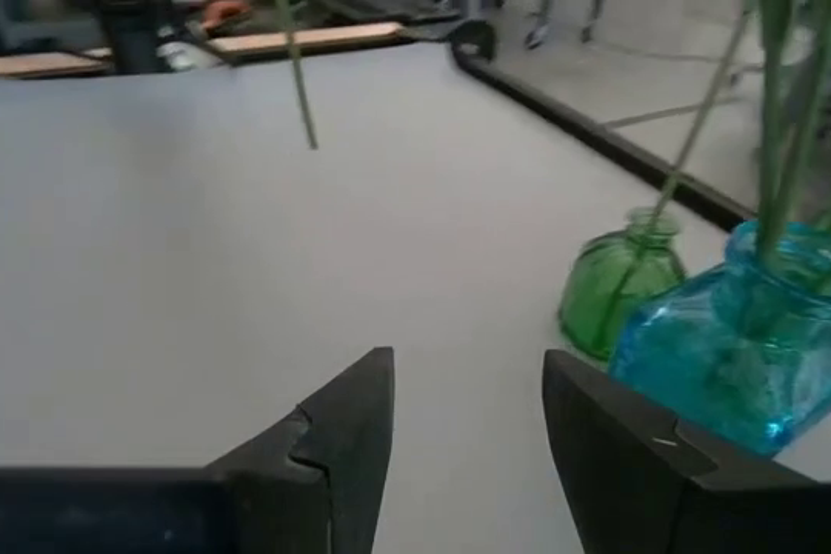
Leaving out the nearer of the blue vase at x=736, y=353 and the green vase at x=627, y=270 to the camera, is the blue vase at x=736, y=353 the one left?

no

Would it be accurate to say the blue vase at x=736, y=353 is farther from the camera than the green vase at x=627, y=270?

no

